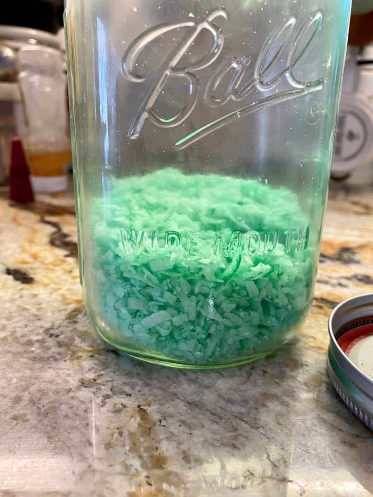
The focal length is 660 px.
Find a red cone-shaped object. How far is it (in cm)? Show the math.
Pixel: (19, 174)
Opposite edges: (15, 136), (23, 203)
Span in the image = sqrt((23 - 15)^2 + (203 - 136)^2) = 67 px
True span: about 4.9 cm
Distance = focal length * true span / span in the image = 660 * 4.9 / 67 = 48.3 cm
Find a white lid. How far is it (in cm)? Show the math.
Pixel: (49, 184)
Opposite edges: (31, 184), (67, 183)
Span in the image = sqrt((67 - 31)^2 + (184 - 183)^2) = 36 px
True span: about 2.9 cm
Distance = focal length * true span / span in the image = 660 * 2.9 / 36 = 53.2 cm
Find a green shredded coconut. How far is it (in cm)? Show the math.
Pixel: (199, 265)
Opposite edges: (94, 249), (310, 281)
Span in the image = sqrt((310 - 94)^2 + (281 - 249)^2) = 218 px
True span: about 8.2 cm
Distance = focal length * true span / span in the image = 660 * 8.2 / 218 = 24.8 cm
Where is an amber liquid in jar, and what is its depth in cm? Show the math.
Pixel: (48, 162)
Opposite edges: (28, 164), (70, 160)
Span in the image = sqrt((70 - 28)^2 + (164 - 160)^2) = 42 px
True span: about 3.3 cm
Distance = focal length * true span / span in the image = 660 * 3.3 / 42 = 51.9 cm
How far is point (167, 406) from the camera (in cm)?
24.2
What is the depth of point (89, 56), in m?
0.244
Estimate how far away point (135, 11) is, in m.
0.237
